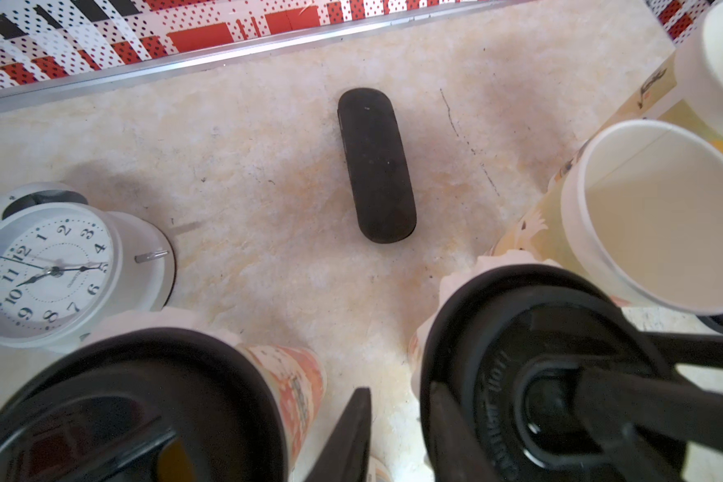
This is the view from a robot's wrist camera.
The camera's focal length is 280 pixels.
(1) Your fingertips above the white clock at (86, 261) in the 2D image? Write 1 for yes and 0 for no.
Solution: 0.
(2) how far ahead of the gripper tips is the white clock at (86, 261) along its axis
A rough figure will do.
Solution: 13 cm ahead.
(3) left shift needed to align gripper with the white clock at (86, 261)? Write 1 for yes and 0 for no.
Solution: 1
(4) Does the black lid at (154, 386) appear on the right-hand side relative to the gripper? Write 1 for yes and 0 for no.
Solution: 0
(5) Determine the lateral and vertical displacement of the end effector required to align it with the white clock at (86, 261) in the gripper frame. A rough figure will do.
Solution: It's 25 cm left and 2 cm down in the gripper's frame.
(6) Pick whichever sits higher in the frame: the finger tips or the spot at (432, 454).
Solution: In the frame, the finger tips appear higher than the spot at (432, 454).
